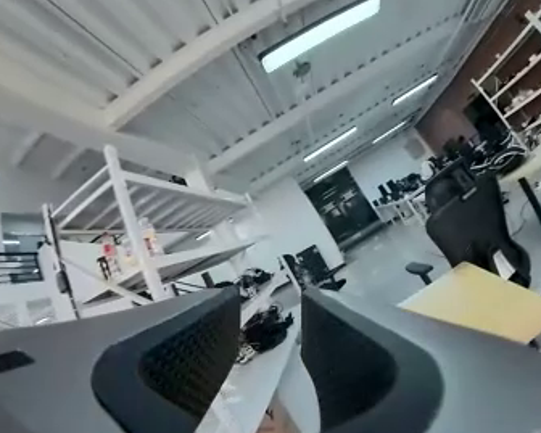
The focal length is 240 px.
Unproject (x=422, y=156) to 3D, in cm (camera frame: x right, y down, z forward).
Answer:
(341.2, -122.2, 484.3)

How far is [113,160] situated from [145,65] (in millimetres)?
1094

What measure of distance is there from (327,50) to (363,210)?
3434mm

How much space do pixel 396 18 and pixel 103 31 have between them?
3.280 metres

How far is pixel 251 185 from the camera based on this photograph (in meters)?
4.886

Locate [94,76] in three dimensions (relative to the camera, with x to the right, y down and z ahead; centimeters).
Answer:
(-133.9, -99.1, 140.1)

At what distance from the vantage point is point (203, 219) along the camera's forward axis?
2.371 metres

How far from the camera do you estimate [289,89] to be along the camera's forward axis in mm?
2814

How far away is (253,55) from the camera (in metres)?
1.984

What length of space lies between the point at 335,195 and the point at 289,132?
190.2 cm

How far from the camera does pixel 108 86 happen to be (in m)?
1.556

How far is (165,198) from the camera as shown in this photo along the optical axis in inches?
57.81

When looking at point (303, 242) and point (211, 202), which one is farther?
point (303, 242)

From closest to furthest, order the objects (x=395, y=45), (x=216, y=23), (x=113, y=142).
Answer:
(x=216, y=23), (x=113, y=142), (x=395, y=45)

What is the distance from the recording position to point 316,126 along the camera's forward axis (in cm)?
413.0

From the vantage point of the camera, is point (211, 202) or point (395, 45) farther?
point (395, 45)

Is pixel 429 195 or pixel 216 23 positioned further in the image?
pixel 216 23

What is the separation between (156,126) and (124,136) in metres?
0.484

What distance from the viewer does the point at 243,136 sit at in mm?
3412

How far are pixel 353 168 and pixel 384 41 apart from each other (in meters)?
2.854

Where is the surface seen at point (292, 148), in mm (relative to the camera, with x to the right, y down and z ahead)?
(420, -1283, 4546)

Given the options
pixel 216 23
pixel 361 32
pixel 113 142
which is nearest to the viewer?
pixel 216 23

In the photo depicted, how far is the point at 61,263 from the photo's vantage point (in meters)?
1.048
